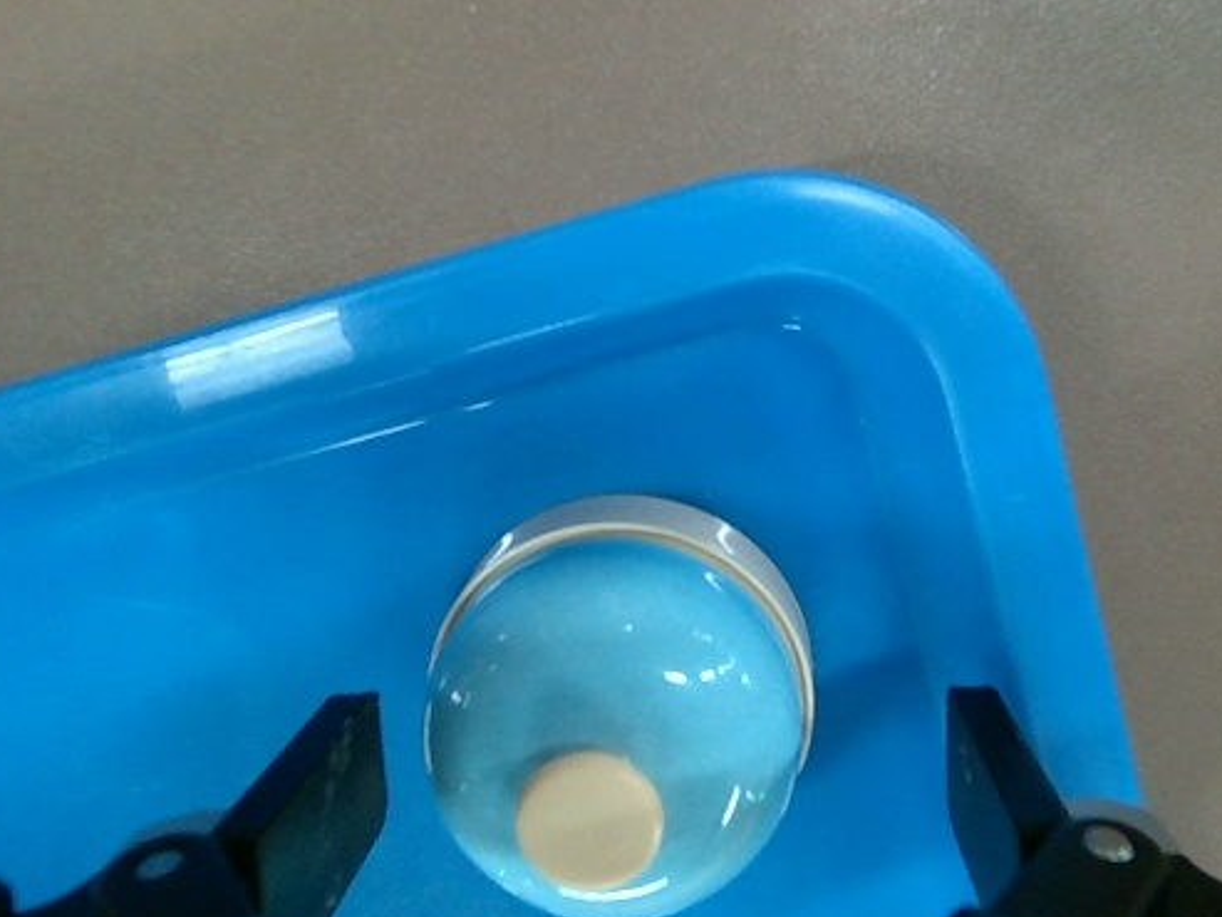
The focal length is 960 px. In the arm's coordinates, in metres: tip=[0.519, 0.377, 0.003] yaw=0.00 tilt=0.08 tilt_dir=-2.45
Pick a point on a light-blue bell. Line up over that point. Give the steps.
Light-blue bell: pixel (625, 717)
Going straight down, the gripper lands at: (664, 707)
Gap right in the image ~ -0.001 m
Gap up in the image ~ 0.016 m
Image right, in the arm's axes = (cos(yaw), sin(yaw)) = (cos(0.00), sin(0.00)) = (1.000, 0.000)
Image up, in the arm's axes = (-sin(yaw), cos(yaw)) = (0.000, 1.000)
Move = gap right * image right + gap up * image up = -0.001 * (1.000, 0.000) + 0.016 * (0.000, 1.000) = (-0.001, 0.016) m
New position = tip + move = (0.519, 0.377) + (-0.001, 0.016) = (0.518, 0.393) m
Distance to move = sqrt((-0.001)**2 + 0.016**2) = 0.016 m
Already lined up (within 0.02 m)? 0.016 < 0.02, so yes
